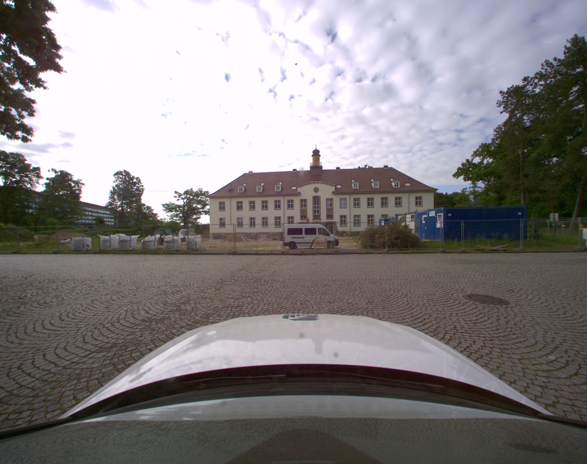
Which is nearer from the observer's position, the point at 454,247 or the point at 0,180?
the point at 454,247

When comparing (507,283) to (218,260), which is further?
(218,260)

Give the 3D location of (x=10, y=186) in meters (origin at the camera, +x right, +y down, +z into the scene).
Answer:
(-85.11, -12.99, 65.23)

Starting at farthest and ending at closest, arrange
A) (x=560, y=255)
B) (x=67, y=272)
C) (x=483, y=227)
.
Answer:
(x=483, y=227) → (x=560, y=255) → (x=67, y=272)

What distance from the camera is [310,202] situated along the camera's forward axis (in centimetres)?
4922

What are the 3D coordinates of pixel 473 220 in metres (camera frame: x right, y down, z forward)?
(13.69, -0.78, 17.05)

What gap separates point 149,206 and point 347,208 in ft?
215

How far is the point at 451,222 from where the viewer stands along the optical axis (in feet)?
56.4

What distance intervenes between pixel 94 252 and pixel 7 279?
9940 mm

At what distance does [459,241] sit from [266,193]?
39851 millimetres

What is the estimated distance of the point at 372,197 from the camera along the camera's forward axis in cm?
4787

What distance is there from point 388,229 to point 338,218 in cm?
3239

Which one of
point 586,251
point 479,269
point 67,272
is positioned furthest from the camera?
point 586,251

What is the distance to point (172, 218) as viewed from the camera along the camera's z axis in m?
74.1

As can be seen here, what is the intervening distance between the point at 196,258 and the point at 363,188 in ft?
142

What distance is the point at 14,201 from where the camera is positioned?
61.8 m

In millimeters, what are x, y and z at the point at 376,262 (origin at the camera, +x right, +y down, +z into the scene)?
(3527, 1416, 9791)

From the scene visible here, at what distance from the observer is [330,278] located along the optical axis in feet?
23.0

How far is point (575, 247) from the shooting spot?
45.7ft

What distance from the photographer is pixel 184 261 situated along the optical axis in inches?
454

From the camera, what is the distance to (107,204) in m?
71.7

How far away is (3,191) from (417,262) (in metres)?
105
